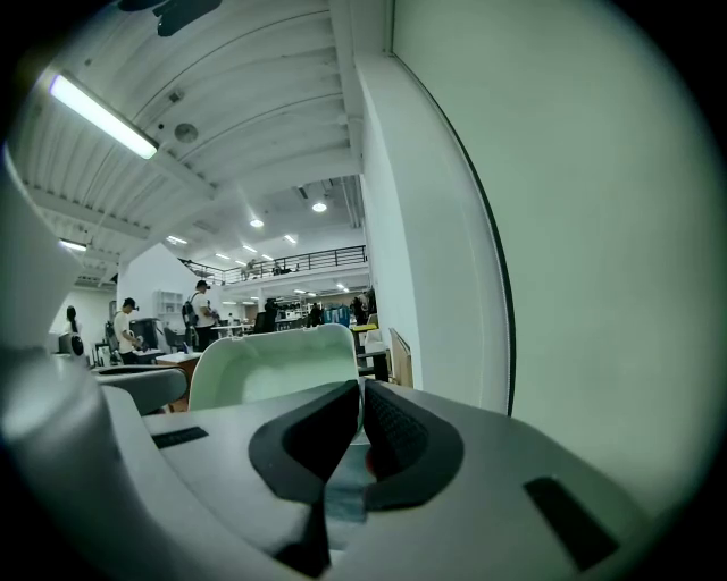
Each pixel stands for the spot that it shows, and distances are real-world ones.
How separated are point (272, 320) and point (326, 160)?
2.456m

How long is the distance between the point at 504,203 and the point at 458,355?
369 millimetres

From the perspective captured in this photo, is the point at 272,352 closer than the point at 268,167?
Yes

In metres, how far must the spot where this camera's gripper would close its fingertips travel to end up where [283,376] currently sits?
0.075

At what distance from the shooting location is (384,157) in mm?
452

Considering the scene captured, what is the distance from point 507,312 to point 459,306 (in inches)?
5.06

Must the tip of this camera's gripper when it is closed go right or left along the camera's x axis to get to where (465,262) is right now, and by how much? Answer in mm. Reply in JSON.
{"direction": "right", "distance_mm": 250}

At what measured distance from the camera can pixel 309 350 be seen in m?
0.145

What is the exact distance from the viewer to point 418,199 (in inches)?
15.30

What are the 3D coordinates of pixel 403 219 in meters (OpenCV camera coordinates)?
(0.097, -0.172, 0.384)

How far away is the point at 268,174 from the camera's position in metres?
1.704

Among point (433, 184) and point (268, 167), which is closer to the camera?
point (433, 184)

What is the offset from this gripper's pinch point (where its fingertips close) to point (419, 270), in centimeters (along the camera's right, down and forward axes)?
(13.4, -10.0, 26.5)

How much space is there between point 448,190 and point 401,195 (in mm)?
134

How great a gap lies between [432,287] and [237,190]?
2587mm

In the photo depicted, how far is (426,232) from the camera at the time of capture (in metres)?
0.380

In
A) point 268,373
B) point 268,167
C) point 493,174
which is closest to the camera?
point 268,373

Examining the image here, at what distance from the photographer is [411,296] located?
38.9cm

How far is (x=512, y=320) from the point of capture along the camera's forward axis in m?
0.324

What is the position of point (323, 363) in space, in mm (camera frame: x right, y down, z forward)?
(-35, 63, 140)

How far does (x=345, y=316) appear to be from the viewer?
3009 mm

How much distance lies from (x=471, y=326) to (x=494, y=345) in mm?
85

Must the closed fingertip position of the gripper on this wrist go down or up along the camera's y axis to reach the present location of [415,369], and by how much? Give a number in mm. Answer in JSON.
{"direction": "down", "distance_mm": 155}

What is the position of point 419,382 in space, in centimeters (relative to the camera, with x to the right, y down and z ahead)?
(13.8, 22.4, 37.7)

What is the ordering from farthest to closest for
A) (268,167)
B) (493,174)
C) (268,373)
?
(268,167)
(493,174)
(268,373)

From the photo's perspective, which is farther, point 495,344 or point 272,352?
point 495,344

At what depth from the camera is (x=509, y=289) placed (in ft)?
1.084
